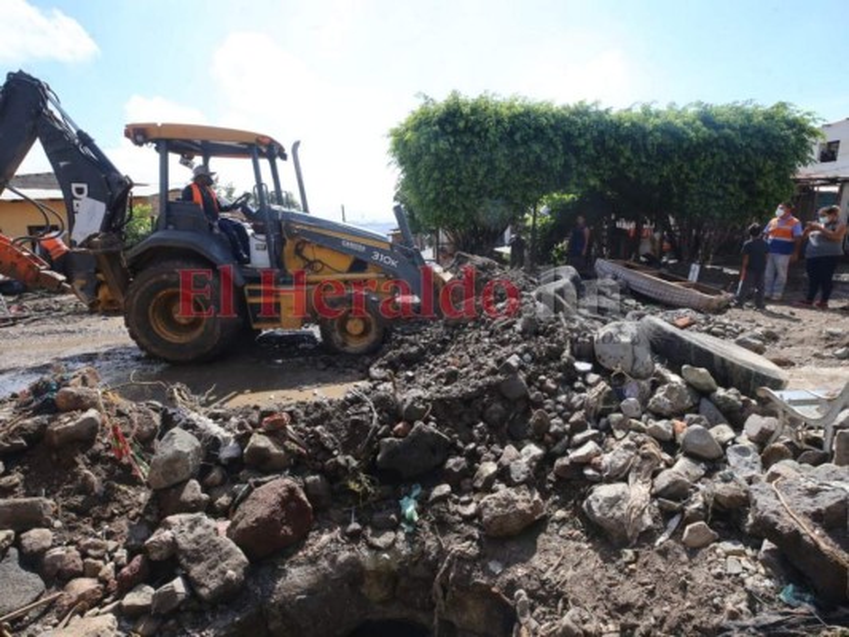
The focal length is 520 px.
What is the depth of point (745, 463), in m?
3.119
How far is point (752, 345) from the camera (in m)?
5.066
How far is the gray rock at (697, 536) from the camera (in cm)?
277.1
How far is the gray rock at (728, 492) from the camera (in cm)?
285.0
